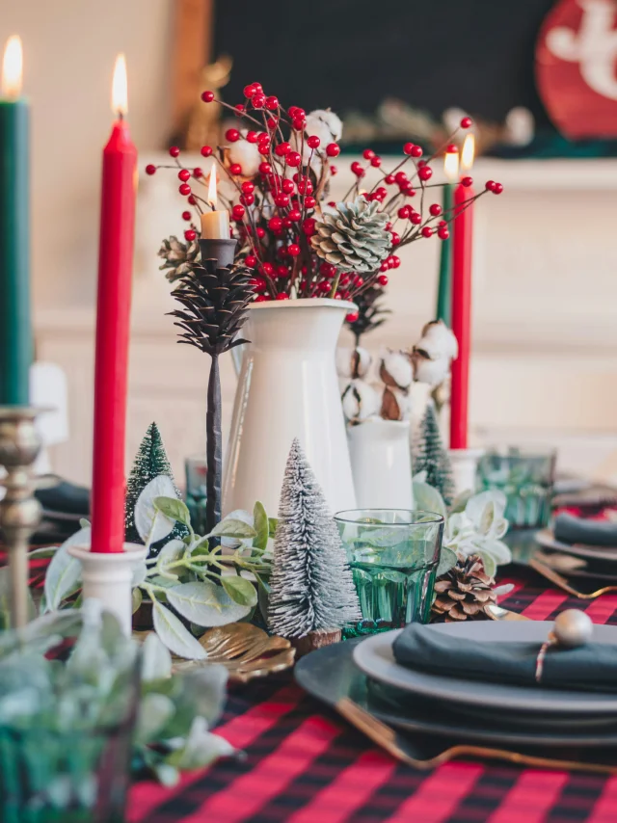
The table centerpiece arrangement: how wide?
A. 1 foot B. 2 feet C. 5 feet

A. 1 foot

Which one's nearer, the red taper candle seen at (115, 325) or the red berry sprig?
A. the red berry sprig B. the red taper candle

B. the red taper candle

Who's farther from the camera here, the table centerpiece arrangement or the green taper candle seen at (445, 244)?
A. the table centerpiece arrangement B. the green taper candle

B. the green taper candle

